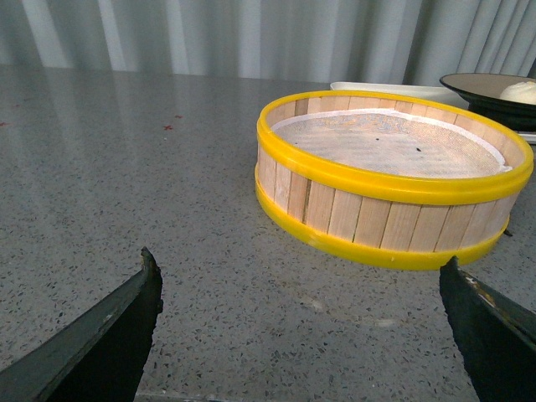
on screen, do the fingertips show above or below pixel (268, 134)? below
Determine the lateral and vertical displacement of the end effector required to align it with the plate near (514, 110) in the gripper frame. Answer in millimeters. 291 millimeters right, then 31 millimeters down
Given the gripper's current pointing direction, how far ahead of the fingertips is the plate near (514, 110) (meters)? ~0.326 meters
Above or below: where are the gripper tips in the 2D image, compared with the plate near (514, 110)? below
